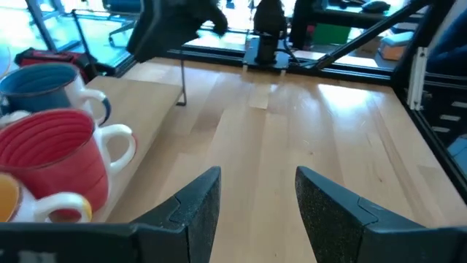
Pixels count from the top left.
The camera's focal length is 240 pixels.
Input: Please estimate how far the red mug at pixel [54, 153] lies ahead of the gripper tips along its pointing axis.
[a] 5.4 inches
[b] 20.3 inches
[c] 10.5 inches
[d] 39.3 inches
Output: a
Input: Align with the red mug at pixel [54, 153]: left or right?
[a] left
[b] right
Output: a
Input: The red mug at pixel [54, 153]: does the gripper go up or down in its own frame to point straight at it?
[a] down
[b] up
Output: a
